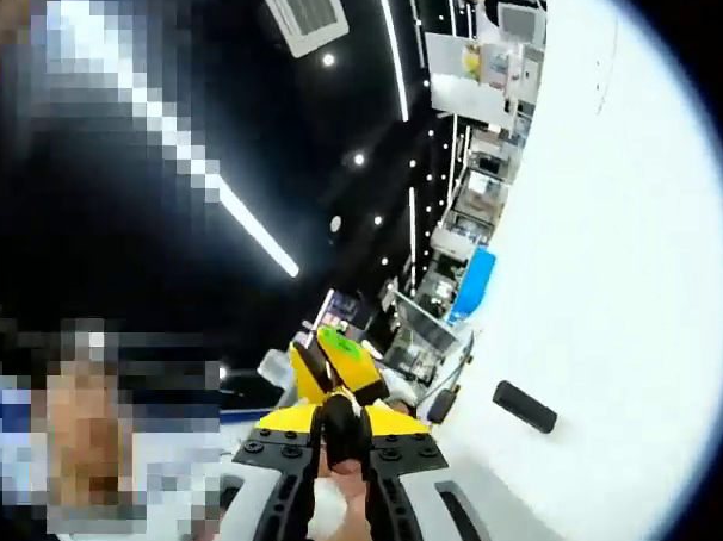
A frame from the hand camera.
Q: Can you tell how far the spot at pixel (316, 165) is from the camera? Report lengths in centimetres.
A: About 302.9 centimetres
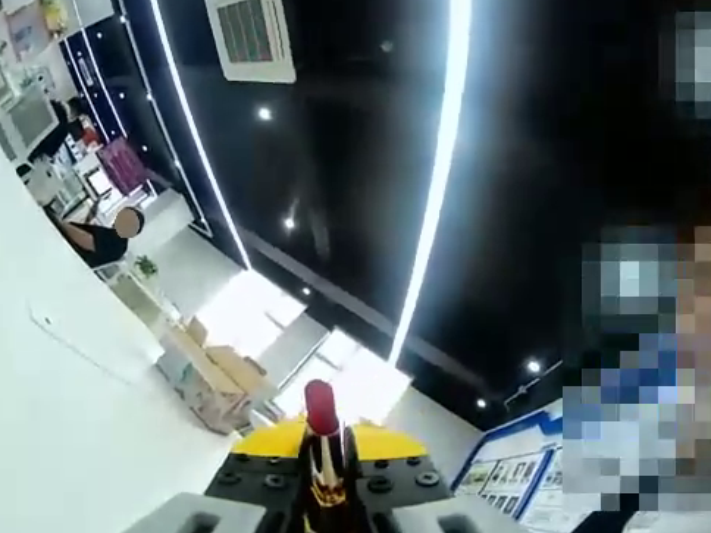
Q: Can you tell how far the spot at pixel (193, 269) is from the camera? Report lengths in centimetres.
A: About 623.3 centimetres
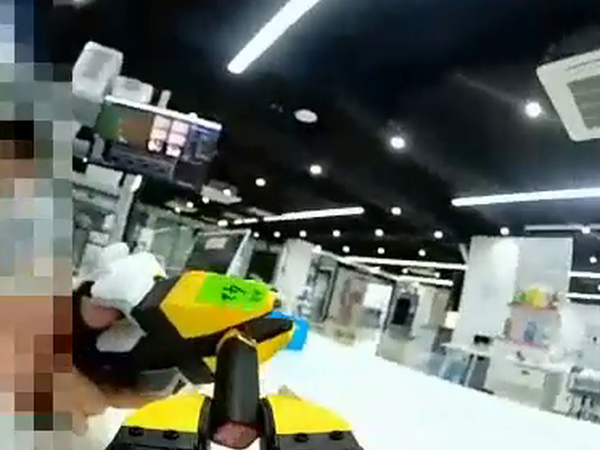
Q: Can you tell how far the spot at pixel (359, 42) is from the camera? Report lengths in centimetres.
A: About 257.7 centimetres
